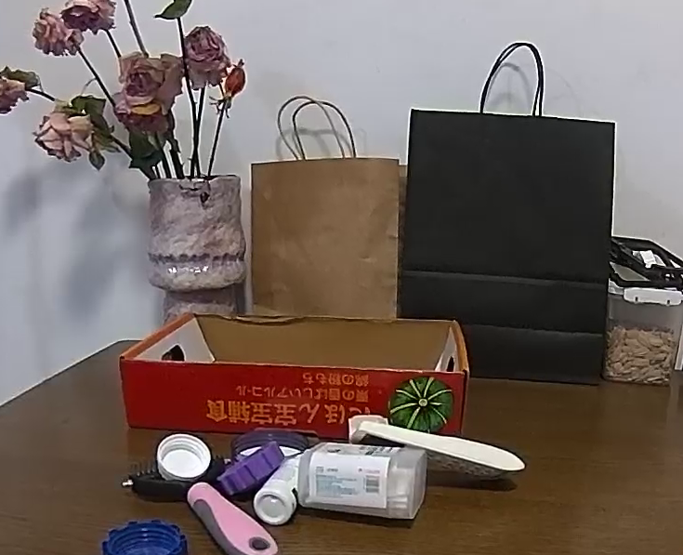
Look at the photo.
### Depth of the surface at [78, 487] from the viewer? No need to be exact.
51 centimetres.

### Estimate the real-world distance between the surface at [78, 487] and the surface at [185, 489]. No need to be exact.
10 centimetres or so.

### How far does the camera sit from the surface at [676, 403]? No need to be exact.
It's roughly 73 centimetres from the lens.

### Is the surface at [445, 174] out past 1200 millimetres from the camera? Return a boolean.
False

